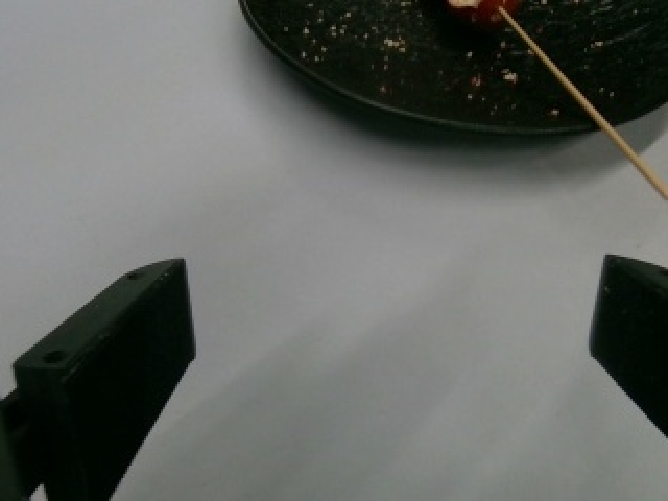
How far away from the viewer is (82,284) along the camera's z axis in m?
0.143

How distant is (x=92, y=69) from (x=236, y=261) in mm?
122

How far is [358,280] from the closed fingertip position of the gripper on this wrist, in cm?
3.4

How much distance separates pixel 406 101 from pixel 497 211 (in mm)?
52

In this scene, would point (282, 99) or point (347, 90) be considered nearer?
point (347, 90)

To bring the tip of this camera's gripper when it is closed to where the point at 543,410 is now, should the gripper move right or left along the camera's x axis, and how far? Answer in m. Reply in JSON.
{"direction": "right", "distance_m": 0.047}

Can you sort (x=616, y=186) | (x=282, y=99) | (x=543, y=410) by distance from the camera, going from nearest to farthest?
(x=543, y=410) → (x=616, y=186) → (x=282, y=99)

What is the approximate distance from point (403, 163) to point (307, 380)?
0.295ft

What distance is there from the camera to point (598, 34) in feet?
0.666

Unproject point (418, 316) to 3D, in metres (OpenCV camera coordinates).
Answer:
(0.026, 0.020, 0.140)

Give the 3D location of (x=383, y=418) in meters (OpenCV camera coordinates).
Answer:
(0.014, 0.046, 0.124)

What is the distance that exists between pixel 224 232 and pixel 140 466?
7.4 centimetres

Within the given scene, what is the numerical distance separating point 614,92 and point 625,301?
12.5 centimetres

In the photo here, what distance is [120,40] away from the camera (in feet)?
0.696

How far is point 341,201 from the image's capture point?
0.164 m

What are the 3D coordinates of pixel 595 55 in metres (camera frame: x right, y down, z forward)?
(0.115, -0.086, 0.194)

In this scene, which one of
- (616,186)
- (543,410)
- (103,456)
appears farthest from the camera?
(616,186)

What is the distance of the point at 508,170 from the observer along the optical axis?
173 mm

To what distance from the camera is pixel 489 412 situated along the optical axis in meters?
0.125

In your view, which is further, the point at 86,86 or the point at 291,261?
the point at 86,86

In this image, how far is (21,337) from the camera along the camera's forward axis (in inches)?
5.26

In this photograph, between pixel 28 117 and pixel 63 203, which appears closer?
pixel 63 203

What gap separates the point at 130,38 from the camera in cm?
21.3

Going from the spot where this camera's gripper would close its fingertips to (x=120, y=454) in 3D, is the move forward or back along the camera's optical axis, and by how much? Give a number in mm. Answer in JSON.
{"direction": "back", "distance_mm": 43}

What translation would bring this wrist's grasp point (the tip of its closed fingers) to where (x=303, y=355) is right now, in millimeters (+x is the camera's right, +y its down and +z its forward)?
(-21, 23, 20)

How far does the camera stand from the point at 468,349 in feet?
0.442

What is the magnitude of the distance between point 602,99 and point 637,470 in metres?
0.130
